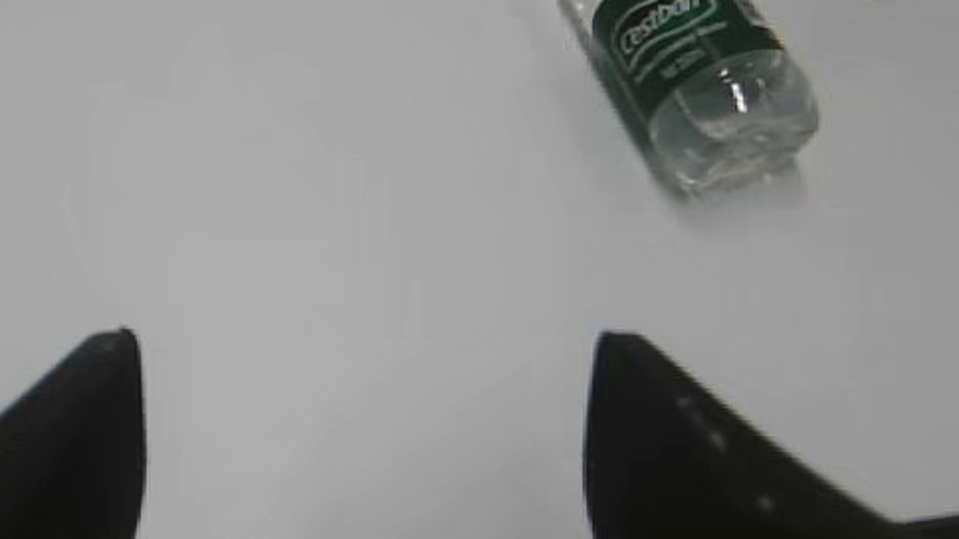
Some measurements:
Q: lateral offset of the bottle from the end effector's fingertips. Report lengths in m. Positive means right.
0.133
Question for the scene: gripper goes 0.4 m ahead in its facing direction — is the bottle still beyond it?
no
